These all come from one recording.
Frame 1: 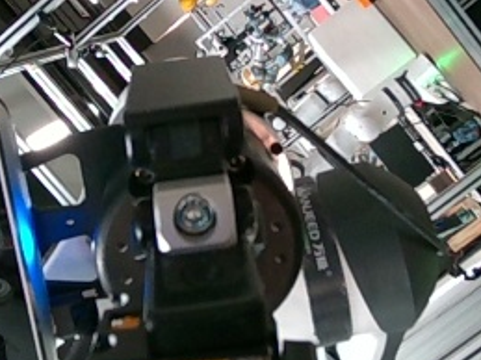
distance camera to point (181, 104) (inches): 5.9
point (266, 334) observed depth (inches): 5.8
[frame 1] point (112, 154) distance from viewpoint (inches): 9.1
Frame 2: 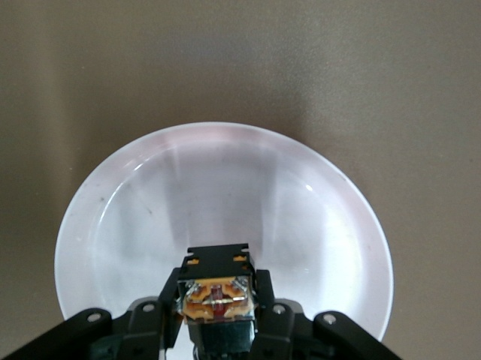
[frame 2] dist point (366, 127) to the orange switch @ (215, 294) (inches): 4.4
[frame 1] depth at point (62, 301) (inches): 9.3
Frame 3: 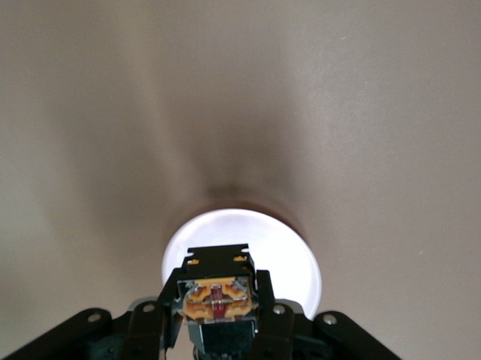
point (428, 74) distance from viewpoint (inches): 10.7
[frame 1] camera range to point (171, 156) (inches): 6.0
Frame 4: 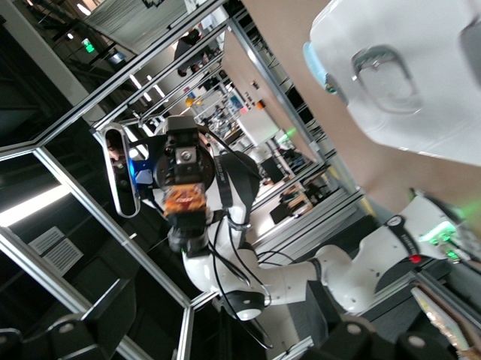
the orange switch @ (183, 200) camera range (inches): 13.2
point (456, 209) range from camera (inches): 29.4
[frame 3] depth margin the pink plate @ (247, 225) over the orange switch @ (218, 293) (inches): 7.9
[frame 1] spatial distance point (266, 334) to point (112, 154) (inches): 4.1
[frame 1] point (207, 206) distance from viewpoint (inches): 6.1
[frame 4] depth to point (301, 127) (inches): 84.5
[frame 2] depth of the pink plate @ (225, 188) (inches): 6.1
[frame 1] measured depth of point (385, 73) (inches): 103.9
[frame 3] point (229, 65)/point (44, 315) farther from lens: point (44, 315)
